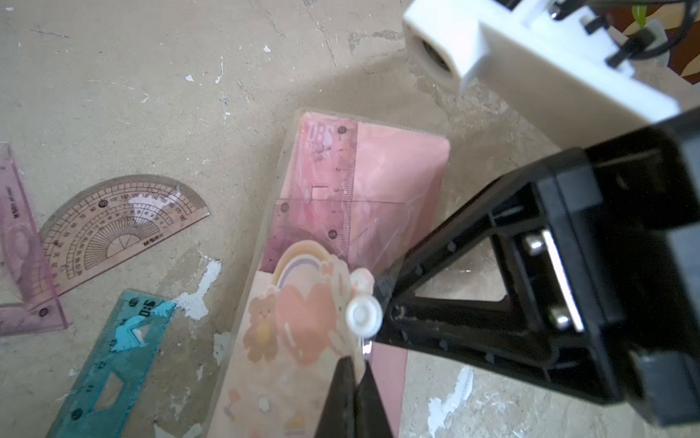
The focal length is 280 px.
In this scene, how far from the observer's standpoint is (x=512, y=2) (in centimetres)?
9.2

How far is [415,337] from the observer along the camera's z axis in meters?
0.110

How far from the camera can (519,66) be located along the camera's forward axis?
0.097 metres

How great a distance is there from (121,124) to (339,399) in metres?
0.236

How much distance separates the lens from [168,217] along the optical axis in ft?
0.600

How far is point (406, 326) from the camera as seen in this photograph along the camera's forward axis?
0.110 metres

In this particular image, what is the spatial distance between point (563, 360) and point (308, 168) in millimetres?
118

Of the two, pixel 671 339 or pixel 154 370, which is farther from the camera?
pixel 154 370

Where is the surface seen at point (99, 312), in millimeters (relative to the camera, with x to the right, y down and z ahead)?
(-137, 47, 157)

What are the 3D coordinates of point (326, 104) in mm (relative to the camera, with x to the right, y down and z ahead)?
(-20, -90, 239)

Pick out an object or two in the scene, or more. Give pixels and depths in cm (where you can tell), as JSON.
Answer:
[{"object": "white snap button", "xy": [363, 316]}, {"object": "protractor", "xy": [124, 227], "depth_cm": 17.7}, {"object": "pink set square", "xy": [1, 248]}, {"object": "teal ruler", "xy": [102, 384], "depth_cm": 14.4}, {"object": "pink ruler", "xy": [335, 179], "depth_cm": 13.3}]

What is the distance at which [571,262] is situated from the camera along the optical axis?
7.7 centimetres

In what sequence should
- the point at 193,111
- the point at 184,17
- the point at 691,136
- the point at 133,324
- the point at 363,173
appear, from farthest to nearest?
1. the point at 184,17
2. the point at 193,111
3. the point at 133,324
4. the point at 363,173
5. the point at 691,136

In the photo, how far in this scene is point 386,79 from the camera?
0.261 meters

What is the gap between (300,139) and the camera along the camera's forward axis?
145 millimetres

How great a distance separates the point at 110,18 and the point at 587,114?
1.168 feet

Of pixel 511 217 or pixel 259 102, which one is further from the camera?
pixel 259 102

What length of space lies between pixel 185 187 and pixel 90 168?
0.206 feet
